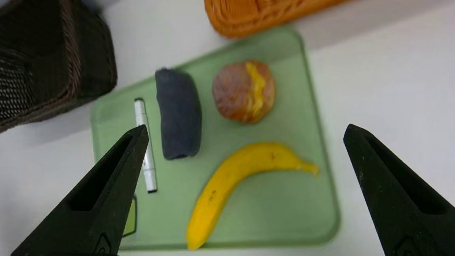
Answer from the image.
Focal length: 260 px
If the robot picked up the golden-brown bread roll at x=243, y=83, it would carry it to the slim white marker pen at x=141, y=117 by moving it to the left in the frame.
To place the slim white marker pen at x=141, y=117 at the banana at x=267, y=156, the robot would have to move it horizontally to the right in the image.
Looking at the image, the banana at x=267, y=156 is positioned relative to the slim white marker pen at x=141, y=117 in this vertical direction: down.
